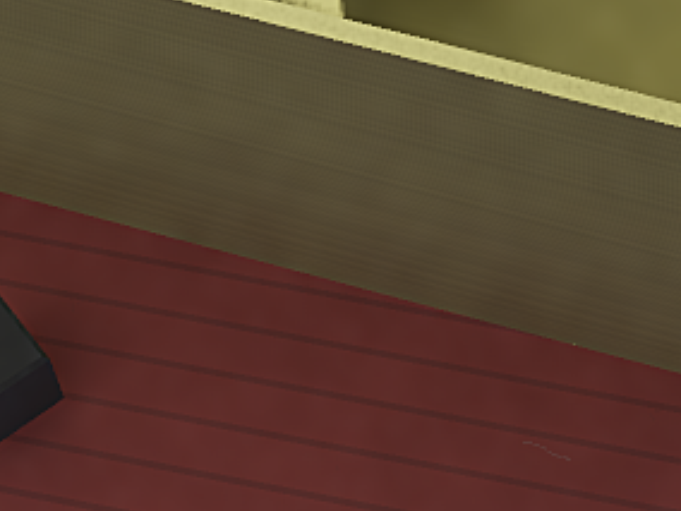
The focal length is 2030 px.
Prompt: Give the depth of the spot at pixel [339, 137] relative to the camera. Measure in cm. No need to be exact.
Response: 47 centimetres

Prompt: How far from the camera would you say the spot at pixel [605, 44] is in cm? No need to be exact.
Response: 57 centimetres

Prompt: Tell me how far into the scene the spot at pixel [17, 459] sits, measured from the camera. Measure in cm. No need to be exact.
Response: 52 centimetres

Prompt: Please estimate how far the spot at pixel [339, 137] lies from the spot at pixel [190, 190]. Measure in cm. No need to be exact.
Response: 6 centimetres

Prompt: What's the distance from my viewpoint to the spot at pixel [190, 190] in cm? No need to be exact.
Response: 52 centimetres

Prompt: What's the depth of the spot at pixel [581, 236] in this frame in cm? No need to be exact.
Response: 48 centimetres

